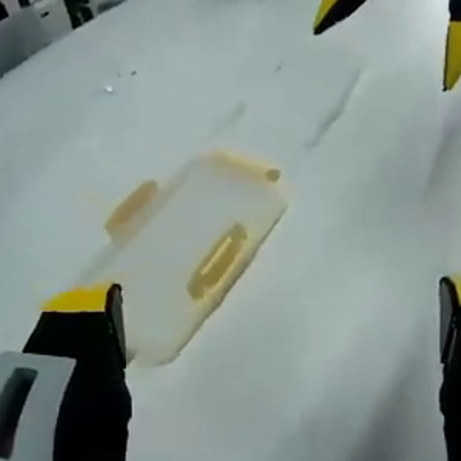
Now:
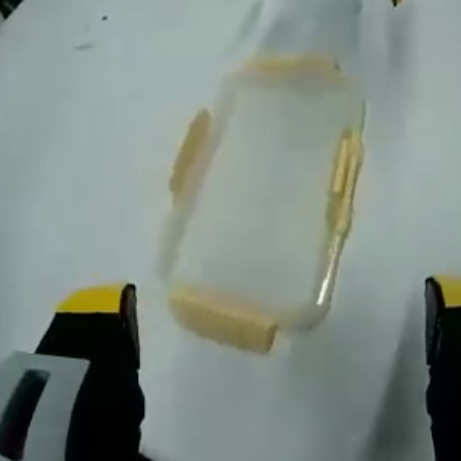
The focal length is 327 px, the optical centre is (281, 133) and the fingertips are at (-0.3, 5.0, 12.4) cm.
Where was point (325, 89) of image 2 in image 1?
[251, 191]
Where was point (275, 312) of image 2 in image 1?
[142, 346]
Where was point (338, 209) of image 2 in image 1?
[205, 288]
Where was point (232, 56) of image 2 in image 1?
[209, 141]
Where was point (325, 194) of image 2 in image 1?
[192, 272]
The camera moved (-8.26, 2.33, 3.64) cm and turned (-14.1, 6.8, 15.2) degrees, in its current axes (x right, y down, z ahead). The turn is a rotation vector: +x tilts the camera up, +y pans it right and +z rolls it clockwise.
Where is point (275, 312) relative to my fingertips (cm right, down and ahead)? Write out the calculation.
In image 1: (142, 346)
Lens distortion: too large to triangulate
Depth: about 16.4 cm
Right of the camera: about -0.3 cm
Down from the camera: about 10.0 cm
From the fingertips = (right, down, depth) - fingertips = (-0.3, 10.0, 16.4) - (-0.3, 5.0, 12.4) = (0.0, 5.0, 4.0) cm
If I closed now, would that point be between the fingertips? no
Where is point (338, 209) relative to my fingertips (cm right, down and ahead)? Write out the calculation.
In image 1: (205, 288)
Lens distortion: large, but it mostly cancels out here
Without the rotation = (205, 288) rotated by (14.1, -6.8, -15.2) degrees = (203, 220)
Shift in x = 203 - 338 = -135 px
Pixels from centre = 203 - 281 = -78 px
Depth = (focal length * move right - pixels from centre * move ahead) / shift = (327 * (-8.26) - (-78) * 3.64) / (-135) = (-2701.02 - (-283.92)) / (-135) = -2417.1 / (-135) = 17.9 cm
Right of the camera: about 3.2 cm
Down from the camera: about 4.3 cm
From the fingertips = (right, down, depth) - fingertips = (3.2, 4.3, 17.9) - (-0.3, 5.0, 12.4) = (3.5, -0.7, 5.5) cm
If I closed now, would that point be between the fingertips? no
